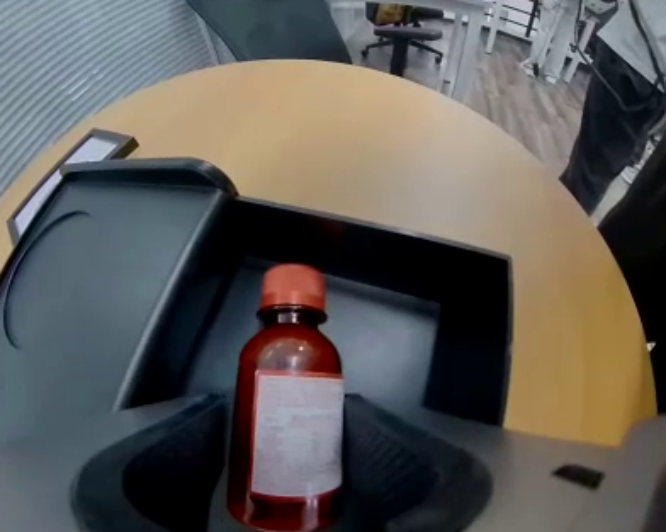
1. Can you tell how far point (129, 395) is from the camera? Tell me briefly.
Close to 64 millimetres.
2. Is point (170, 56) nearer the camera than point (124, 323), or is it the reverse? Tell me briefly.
Point (124, 323), it seems.
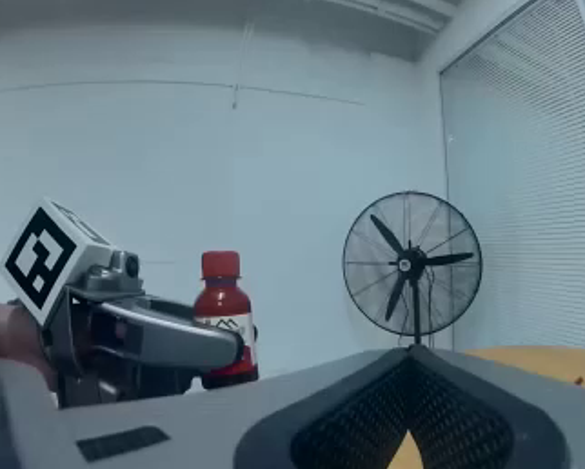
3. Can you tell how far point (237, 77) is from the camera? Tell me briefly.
Close to 1746 millimetres.
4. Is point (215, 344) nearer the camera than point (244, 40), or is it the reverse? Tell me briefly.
Point (215, 344), it seems.
